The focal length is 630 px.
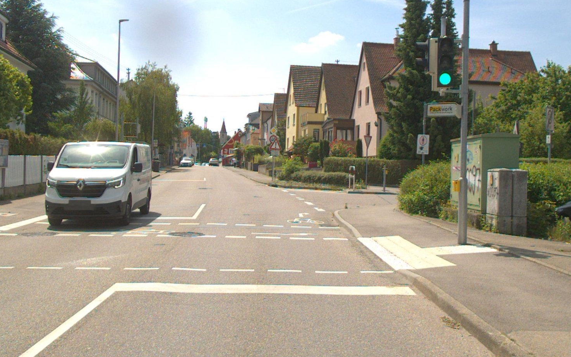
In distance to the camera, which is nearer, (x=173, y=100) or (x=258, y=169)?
(x=258, y=169)

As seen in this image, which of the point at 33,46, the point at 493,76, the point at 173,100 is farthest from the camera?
the point at 173,100

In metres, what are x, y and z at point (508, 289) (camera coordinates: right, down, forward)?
(2.63, 1.24, 7.45)

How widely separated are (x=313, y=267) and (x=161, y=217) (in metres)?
8.98

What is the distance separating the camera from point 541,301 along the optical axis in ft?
22.4

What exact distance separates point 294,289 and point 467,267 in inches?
108

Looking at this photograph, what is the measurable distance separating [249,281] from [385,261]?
9.10ft

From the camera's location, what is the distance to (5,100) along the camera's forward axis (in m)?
29.8

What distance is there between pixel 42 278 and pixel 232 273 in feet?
8.60

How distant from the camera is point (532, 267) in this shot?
29.2ft

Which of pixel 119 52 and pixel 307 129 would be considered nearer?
pixel 119 52

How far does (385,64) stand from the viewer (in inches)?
2021

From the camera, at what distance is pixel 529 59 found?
53990 millimetres

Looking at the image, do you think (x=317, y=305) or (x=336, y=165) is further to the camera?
(x=336, y=165)

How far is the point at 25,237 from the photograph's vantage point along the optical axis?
1331 cm

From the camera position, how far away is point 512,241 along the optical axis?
12040mm

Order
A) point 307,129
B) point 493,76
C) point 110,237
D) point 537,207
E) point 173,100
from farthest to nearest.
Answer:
point 173,100 → point 307,129 → point 493,76 → point 537,207 → point 110,237

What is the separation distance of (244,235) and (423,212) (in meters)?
6.77

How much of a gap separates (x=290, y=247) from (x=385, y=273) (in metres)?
3.12

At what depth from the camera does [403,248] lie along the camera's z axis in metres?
11.6

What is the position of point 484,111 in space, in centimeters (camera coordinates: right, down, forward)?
(1390, -444, 4379)

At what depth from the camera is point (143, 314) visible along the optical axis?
6.57m

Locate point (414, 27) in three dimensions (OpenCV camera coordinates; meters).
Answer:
(7.73, -8.60, 37.24)
